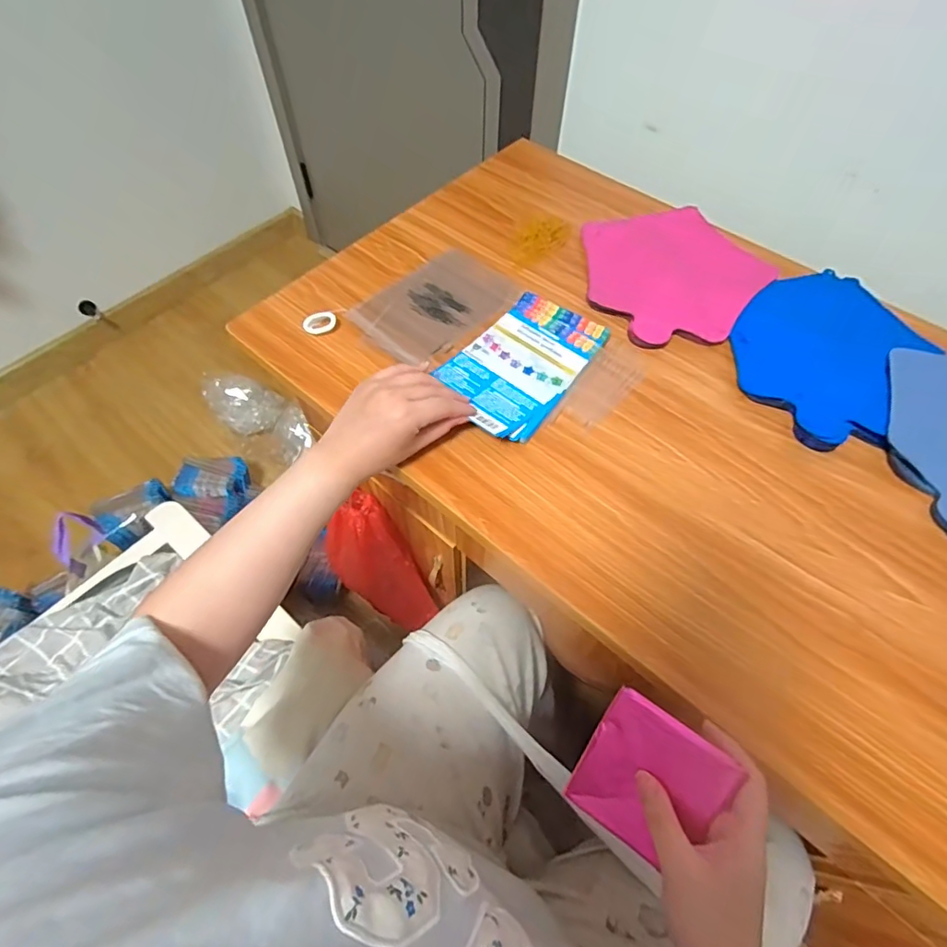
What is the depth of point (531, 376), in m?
0.555
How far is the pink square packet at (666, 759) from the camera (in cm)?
37.2
